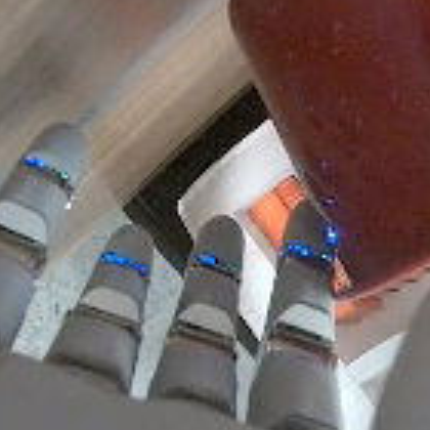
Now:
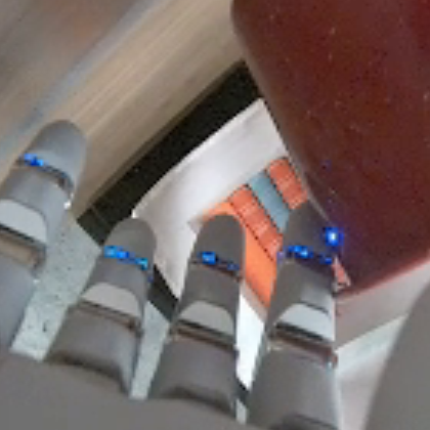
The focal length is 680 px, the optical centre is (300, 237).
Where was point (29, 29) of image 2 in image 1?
[96, 28]
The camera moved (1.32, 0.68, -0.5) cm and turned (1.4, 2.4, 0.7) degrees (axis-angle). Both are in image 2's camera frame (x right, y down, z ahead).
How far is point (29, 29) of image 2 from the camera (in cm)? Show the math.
Same point in image 1: (96, 28)
Lens distortion: small, but non-square pixels can throw off triangulation
Estimated depth ≈ 22.5 cm
